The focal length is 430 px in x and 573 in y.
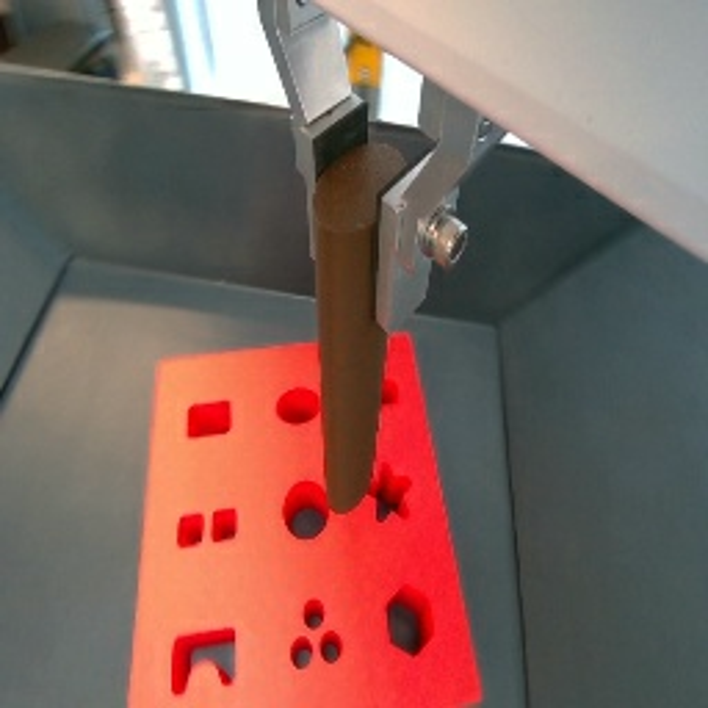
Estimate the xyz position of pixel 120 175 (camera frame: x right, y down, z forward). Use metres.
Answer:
(-0.226, -0.134, 0.430)

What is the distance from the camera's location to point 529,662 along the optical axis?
0.334 meters

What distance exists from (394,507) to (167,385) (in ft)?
0.690

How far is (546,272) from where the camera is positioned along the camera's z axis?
44.0cm

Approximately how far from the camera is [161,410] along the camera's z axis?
0.361 meters

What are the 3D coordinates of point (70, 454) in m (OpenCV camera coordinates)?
(-0.252, 0.069, 0.391)

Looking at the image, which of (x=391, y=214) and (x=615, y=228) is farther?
(x=615, y=228)

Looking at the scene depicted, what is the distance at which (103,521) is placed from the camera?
1.209ft

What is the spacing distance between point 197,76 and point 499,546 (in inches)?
17.65

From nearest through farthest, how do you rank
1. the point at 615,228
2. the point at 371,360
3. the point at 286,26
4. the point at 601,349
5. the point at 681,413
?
the point at 286,26, the point at 371,360, the point at 681,413, the point at 601,349, the point at 615,228

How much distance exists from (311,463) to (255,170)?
0.219 m

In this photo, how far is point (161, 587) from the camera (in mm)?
303

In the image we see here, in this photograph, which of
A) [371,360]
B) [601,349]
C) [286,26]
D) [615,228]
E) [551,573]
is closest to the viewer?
[286,26]

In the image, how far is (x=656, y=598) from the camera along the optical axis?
0.951ft

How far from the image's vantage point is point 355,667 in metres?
0.289

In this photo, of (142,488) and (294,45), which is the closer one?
(294,45)

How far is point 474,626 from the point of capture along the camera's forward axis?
350 mm

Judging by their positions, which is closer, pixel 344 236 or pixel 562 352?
pixel 344 236

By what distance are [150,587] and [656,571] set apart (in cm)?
35.3

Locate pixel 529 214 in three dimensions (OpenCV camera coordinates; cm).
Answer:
(17.6, -10.0, 41.1)

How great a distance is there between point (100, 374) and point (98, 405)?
0.026m

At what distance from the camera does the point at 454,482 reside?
0.401 metres

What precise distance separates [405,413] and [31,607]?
1.054 ft
